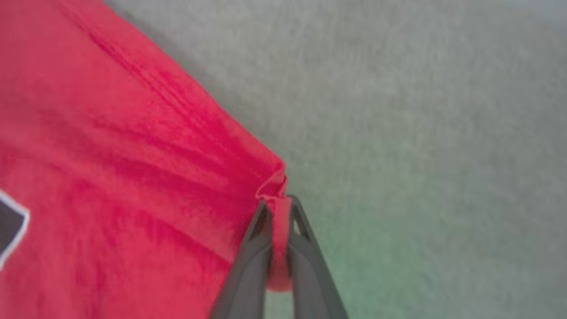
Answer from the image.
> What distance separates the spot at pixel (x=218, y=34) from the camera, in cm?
15.1 cm.
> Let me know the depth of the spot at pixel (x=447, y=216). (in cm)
15.8 cm.
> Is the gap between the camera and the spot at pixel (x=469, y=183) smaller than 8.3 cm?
No.
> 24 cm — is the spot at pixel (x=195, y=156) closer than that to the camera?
Yes.
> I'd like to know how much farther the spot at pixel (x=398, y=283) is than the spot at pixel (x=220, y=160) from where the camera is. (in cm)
2.6 cm.
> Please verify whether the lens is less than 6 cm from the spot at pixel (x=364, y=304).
No.
